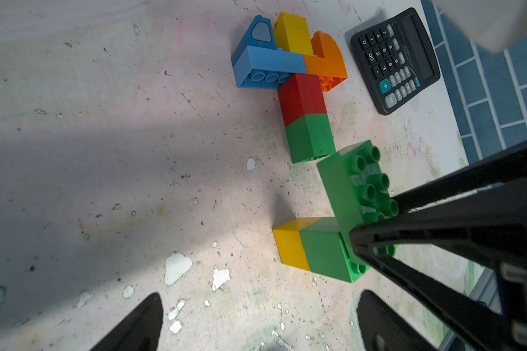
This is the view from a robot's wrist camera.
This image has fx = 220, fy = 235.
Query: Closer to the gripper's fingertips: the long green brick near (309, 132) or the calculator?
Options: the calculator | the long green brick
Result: the long green brick
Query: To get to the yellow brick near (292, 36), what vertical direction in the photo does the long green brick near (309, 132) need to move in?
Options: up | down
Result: up
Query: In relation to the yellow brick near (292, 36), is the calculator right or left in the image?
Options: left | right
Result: right
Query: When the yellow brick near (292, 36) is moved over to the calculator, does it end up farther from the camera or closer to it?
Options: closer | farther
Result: farther
